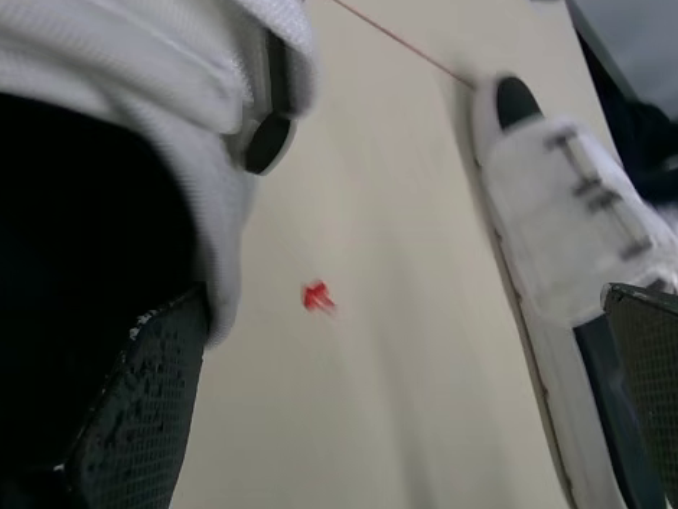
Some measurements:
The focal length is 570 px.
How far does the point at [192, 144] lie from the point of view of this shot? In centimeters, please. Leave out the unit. 8.3
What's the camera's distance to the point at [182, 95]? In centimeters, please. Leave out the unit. 8.0
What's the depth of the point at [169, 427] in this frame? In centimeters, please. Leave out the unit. 7.7
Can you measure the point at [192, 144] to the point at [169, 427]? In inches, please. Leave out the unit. 1.6
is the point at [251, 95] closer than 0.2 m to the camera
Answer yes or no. yes
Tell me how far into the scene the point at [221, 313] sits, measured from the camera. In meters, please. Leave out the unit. 0.095
